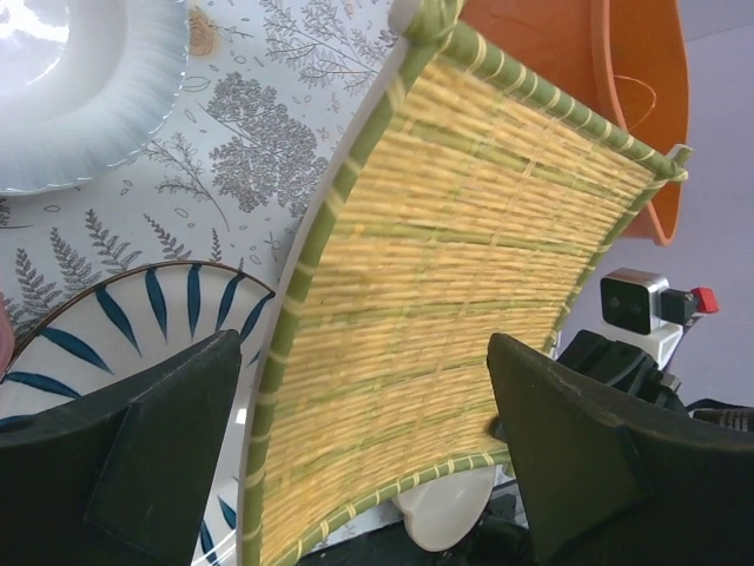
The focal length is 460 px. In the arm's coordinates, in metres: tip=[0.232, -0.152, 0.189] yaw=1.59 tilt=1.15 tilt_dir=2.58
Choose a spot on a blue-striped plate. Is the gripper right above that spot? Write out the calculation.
Blue-striped plate: at (145, 315)
Spot straight below the gripper: (327, 339)
Gap right in the image ≈ 0.004 m
Gap up in the image ≈ 0.001 m
Image right, in the arm's axes = (cos(yaw), sin(yaw)) = (cos(1.59), sin(1.59)) = (-0.019, 1.000)
Image up, in the arm's axes = (-sin(yaw), cos(yaw)) = (-1.000, -0.019)
Move = gap right × image right + gap up × image up = 0.004 × (-0.019, 1.000) + 0.001 × (-1.000, -0.019) = (-0.001, 0.004) m
Target = tip + move = (0.232, -0.152) + (-0.001, 0.004) = (0.231, -0.148) m
Length of the move = √((-0.001)² + 0.004²) = 0.004 m
Lined up (within 0.02 m)? 0.004 < 0.02, so yes
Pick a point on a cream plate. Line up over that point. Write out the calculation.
Cream plate: at (92, 67)
Spot straight below the gripper: (327, 339)
Gap right in the image ≈ -0.030 m
Gap up in the image ≈ 0.123 m
Image right, in the arm's axes = (cos(yaw), sin(yaw)) = (cos(1.59), sin(1.59)) = (-0.019, 1.000)
Image up, in the arm's axes = (-sin(yaw), cos(yaw)) = (-1.000, -0.019)
Move = gap right × image right + gap up × image up = -0.030 × (-0.019, 1.000) + 0.123 × (-1.000, -0.019) = (-0.122, -0.032) m
Target = tip + move = (0.232, -0.152) + (-0.122, -0.032) = (0.110, -0.184) m
Length of the move = √((-0.122)² + (-0.032)²) = 0.126 m
Lined up to begin with (within 0.02 m)? 0.126 ≥ 0.02, so no
